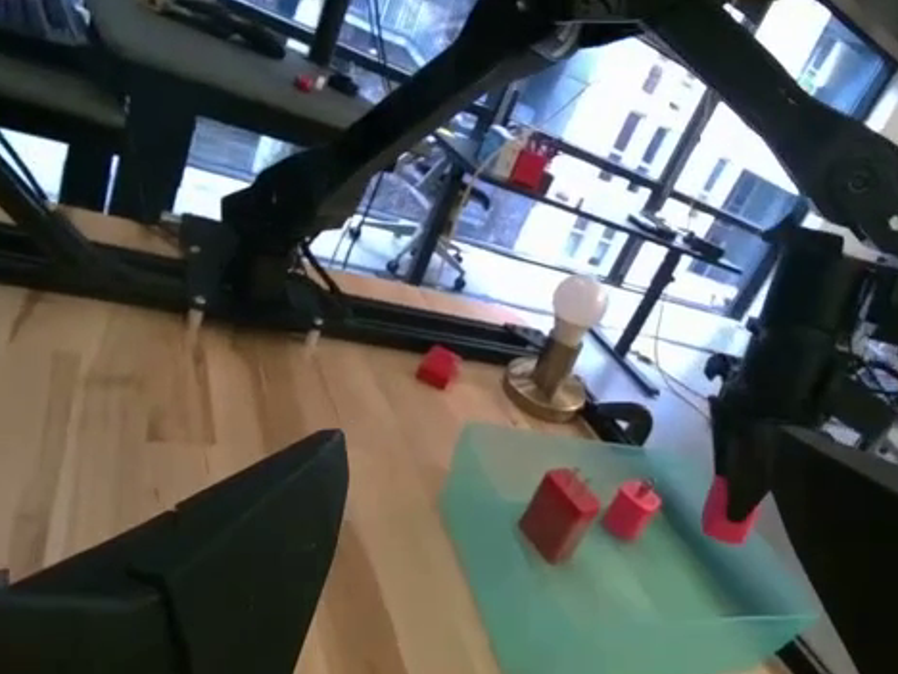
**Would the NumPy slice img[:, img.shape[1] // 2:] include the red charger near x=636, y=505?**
yes

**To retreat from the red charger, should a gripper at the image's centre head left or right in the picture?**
left

